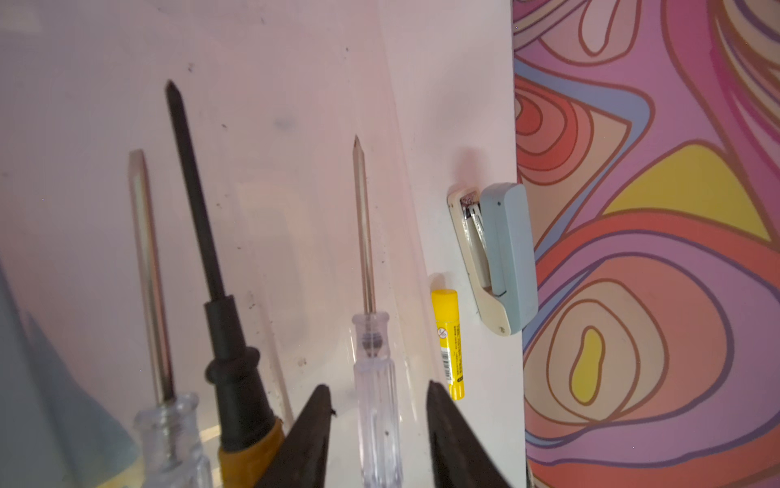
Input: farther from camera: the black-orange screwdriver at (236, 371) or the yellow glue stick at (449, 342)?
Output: The yellow glue stick
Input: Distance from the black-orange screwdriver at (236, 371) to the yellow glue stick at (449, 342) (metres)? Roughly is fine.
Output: 0.22 metres
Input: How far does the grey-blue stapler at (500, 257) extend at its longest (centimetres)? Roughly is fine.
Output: 15 centimetres
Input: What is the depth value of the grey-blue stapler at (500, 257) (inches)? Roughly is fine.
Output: 10 inches
